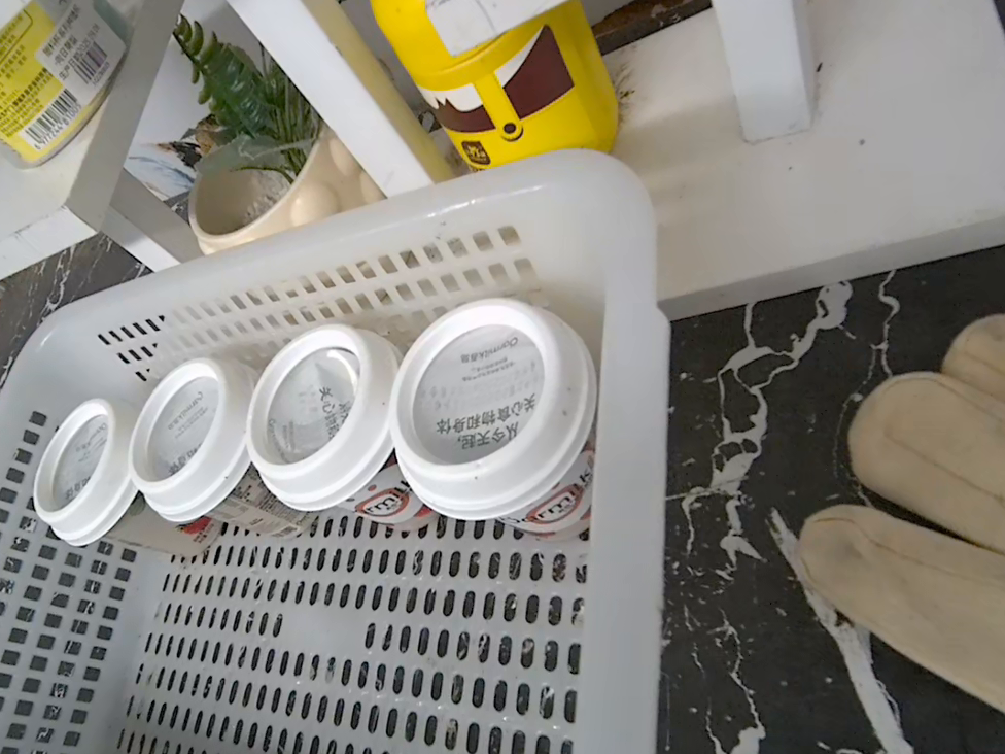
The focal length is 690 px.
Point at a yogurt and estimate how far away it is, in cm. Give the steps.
Position in the image: (496, 377)
Edge pixels: (489, 518), (498, 299)
Size in pixels = sqrt((498 - 489)^2 + (518 - 299)^2) = 219 px
Actual size ≈ 7.1 cm
Depth = focal length * actual size / size in pixels = 690 * 7.1 / 219 = 22.4 cm
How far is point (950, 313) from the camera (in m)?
0.24
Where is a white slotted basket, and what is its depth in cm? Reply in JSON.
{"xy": [401, 694], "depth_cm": 29.0}
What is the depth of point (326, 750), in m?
0.30
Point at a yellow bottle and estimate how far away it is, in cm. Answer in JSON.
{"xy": [524, 98], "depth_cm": 28.4}
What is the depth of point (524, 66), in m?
0.28
